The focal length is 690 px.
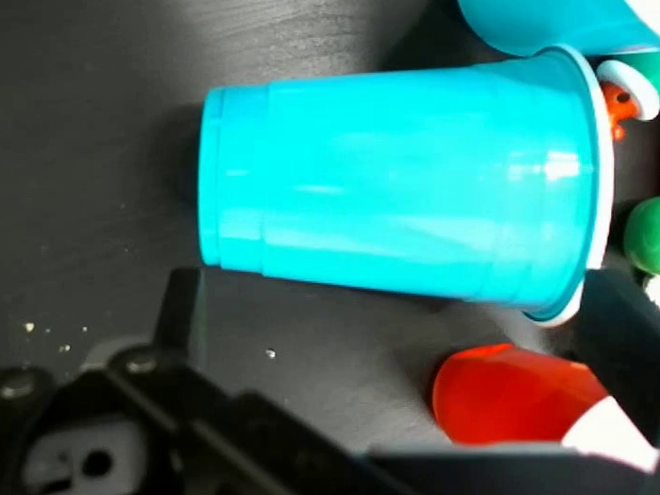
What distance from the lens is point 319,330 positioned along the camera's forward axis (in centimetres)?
29.4

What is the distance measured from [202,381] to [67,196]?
0.584ft

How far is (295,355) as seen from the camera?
294 millimetres

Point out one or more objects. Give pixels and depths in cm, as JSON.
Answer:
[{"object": "black table", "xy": [8, 195], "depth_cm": 25.6}]

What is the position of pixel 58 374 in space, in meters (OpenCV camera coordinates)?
(-0.109, 0.051, 0.272)

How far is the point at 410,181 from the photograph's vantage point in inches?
7.88

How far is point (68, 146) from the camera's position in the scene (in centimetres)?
25.8

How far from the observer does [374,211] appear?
8.00 inches

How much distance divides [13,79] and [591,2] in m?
0.198

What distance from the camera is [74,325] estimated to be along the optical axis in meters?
0.270

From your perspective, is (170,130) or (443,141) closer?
(443,141)

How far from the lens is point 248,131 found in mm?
203

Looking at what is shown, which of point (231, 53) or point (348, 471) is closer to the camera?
point (348, 471)

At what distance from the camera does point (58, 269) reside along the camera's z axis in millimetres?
265

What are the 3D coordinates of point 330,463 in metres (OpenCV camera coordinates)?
(0.000, 0.026, 0.087)

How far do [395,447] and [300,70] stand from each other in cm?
16.7

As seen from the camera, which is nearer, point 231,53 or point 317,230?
point 317,230

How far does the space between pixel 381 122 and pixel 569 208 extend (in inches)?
2.24
